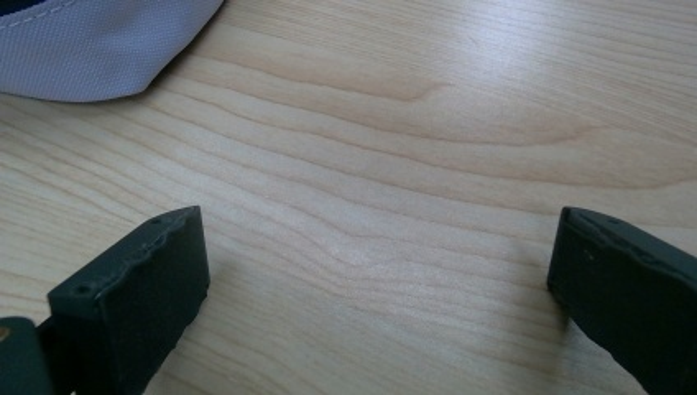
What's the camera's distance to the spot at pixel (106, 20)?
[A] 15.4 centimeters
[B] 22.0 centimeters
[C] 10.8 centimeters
[C]
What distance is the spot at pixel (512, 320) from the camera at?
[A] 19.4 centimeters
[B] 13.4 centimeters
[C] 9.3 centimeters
[C]
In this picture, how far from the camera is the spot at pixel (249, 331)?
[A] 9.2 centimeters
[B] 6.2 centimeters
[A]
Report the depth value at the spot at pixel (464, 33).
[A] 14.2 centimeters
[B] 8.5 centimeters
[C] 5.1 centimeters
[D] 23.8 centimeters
[A]
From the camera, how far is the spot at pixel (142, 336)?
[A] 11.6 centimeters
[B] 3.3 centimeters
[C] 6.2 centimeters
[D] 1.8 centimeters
[C]
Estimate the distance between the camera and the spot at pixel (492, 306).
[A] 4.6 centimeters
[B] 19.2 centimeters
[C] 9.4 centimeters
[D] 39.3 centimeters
[C]
